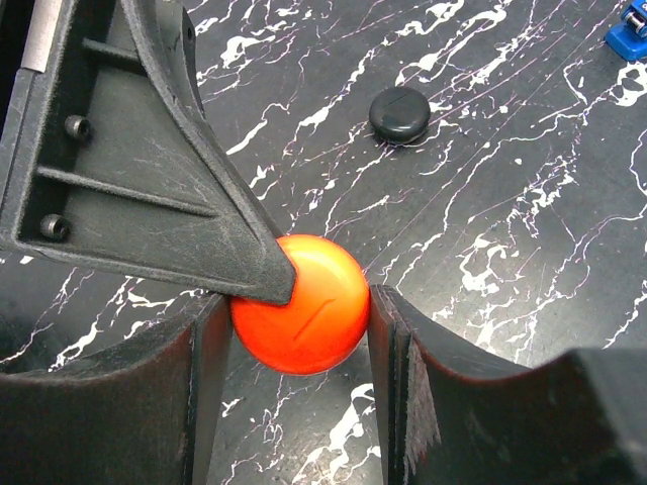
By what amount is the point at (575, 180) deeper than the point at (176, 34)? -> 14.0cm
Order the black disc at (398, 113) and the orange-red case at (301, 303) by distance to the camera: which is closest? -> the orange-red case
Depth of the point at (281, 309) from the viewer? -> 13.4cm
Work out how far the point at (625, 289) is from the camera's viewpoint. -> 26.1cm
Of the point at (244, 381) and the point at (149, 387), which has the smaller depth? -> the point at (149, 387)
